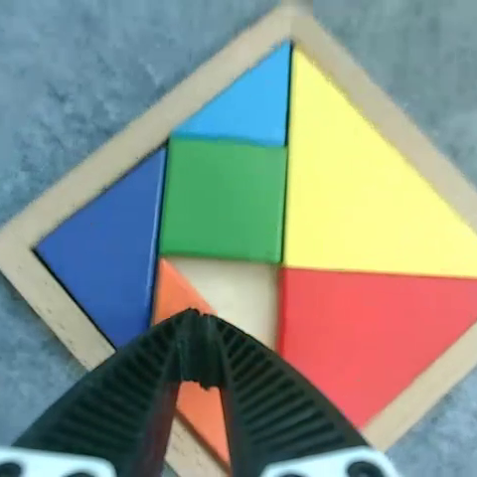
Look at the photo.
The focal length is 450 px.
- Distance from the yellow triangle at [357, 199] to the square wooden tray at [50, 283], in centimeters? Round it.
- around 9 centimeters
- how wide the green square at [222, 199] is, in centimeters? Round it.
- around 4 centimeters
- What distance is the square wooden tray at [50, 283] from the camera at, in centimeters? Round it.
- around 13 centimeters
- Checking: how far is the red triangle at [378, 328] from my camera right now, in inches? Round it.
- around 5 inches
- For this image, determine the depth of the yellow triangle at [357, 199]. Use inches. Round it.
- around 5 inches
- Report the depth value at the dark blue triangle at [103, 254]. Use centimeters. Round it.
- around 13 centimeters
